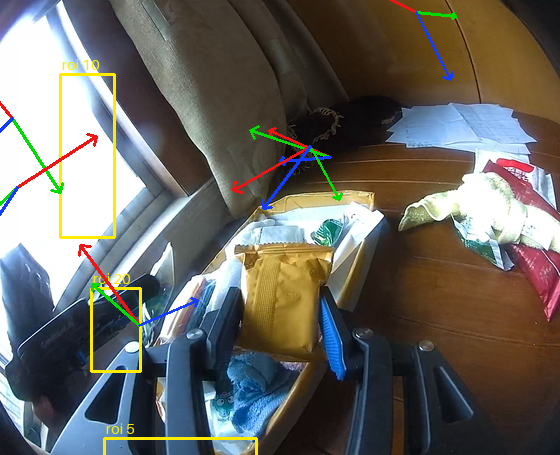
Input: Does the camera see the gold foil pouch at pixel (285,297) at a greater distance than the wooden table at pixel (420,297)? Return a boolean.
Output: False
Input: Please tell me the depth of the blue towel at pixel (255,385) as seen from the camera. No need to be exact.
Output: 13 cm.
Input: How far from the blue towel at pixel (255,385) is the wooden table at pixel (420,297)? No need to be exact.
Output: 15 cm.
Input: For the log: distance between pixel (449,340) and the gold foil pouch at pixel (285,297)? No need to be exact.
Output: 14 cm.
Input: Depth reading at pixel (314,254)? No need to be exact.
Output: 12 cm.
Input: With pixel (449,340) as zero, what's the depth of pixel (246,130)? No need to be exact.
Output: 21 cm.
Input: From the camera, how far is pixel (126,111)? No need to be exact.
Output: 26 cm.
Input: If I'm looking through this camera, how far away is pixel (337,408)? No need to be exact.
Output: 12 cm.
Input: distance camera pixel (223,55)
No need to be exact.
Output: 26 cm.
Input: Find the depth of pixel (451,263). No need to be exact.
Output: 15 cm.
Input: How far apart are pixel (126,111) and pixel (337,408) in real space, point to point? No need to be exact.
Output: 49 cm.
